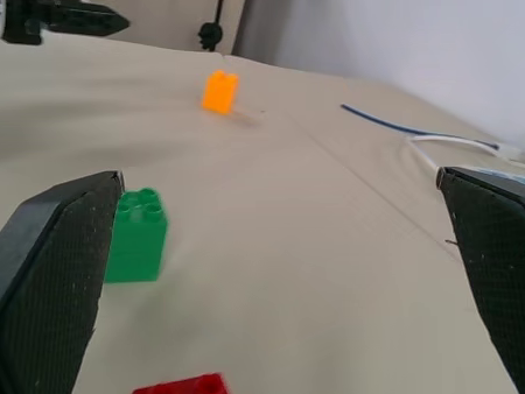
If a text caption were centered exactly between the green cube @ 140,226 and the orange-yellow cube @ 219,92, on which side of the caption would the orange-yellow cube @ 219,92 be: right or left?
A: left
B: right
B

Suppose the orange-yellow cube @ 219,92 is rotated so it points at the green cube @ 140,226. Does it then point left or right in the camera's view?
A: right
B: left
B

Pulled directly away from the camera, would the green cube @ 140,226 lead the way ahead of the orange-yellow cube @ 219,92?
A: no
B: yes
A

